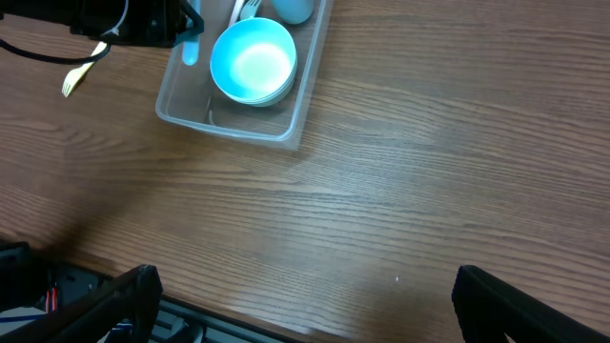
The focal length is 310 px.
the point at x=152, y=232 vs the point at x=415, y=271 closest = the point at x=415, y=271
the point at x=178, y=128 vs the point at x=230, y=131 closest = the point at x=230, y=131
